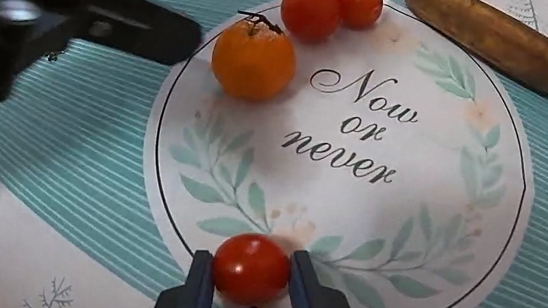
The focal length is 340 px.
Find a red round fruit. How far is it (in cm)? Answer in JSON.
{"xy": [250, 270], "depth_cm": 11.2}
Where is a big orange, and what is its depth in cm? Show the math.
Position in the image: (254, 57)
Edge pixels: (218, 81), (289, 39)
Size in the image = √((289 − 218)² + (81 − 39)²) = 82 px
Real size ≈ 3.8 cm
Depth = focal length × real size / size in the image = 340 × 3.8 / 82 = 15.8 cm
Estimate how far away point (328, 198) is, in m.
0.144
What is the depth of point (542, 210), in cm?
12.6
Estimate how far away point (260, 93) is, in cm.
15.4
